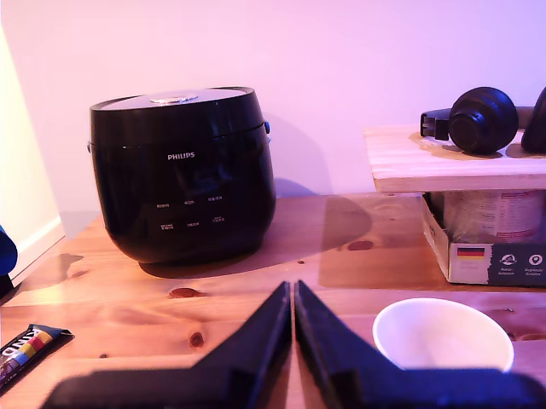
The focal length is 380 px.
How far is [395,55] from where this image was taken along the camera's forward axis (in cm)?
68.1

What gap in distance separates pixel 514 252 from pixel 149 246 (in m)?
0.412

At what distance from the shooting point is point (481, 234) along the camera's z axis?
16.13 inches

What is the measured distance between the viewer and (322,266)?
0.522 meters

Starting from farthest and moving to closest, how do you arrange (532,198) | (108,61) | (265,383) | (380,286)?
1. (108,61)
2. (380,286)
3. (532,198)
4. (265,383)

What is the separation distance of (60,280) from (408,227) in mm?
518

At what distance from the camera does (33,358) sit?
14.94 inches

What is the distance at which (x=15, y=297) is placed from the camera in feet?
1.683

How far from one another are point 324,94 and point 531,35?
14.03 inches

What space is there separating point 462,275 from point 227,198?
0.287 meters

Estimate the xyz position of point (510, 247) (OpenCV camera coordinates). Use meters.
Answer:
(0.238, 0.037, 0.406)

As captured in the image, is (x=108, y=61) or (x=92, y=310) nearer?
(x=92, y=310)

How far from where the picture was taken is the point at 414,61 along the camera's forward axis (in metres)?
0.683

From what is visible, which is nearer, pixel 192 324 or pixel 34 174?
pixel 192 324

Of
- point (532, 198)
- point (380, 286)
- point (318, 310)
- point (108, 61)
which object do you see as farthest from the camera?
point (108, 61)

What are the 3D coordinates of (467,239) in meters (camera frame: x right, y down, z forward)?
(0.199, 0.030, 0.419)

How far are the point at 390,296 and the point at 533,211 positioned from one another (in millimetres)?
169

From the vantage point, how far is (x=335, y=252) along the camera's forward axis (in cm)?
55.3

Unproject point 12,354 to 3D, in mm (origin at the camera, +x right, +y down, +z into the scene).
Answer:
(-256, 135, 366)

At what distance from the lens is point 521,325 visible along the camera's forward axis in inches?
14.68

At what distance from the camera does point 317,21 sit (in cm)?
66.6

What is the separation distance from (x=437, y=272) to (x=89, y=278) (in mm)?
469
